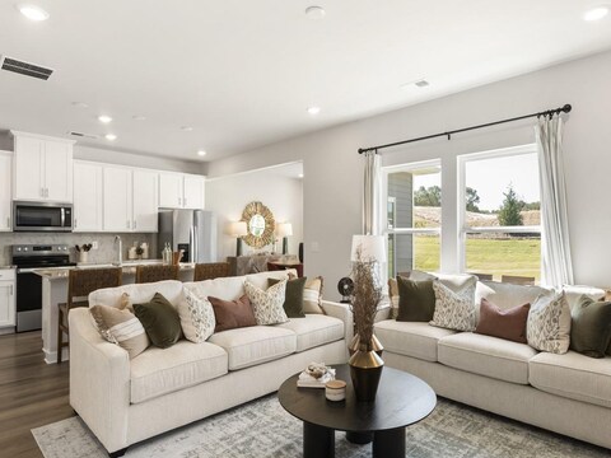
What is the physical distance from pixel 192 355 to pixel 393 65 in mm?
2947

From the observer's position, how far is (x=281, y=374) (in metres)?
3.30

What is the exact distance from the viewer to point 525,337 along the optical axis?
295 centimetres

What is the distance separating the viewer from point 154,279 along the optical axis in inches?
180

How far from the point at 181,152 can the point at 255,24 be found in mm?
4724

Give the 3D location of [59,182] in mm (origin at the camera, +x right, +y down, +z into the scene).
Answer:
(-3614, -672, 6055)

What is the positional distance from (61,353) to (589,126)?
5.59 meters

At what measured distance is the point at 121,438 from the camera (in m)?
2.40

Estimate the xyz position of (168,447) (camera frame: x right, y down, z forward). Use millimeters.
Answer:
(-873, 1404, 2527)

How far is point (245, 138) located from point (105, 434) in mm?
4587

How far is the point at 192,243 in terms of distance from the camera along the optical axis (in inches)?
277

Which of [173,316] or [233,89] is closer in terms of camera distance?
[173,316]

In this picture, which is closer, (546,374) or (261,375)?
(546,374)

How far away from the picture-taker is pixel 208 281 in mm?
3635

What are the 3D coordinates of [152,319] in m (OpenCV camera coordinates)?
(-1.10, 0.66, 2.89)

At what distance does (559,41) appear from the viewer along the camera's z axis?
3.08 m

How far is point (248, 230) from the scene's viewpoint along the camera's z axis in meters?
8.90

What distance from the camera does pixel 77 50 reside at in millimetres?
3339

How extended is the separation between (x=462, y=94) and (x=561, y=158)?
126 centimetres

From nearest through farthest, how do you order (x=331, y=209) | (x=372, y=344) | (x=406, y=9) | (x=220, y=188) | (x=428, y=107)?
(x=372, y=344) < (x=406, y=9) < (x=428, y=107) < (x=331, y=209) < (x=220, y=188)

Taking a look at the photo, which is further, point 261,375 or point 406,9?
point 261,375

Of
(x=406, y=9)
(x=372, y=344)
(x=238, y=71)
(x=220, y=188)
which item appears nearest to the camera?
(x=372, y=344)

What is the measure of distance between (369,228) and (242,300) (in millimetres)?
2003
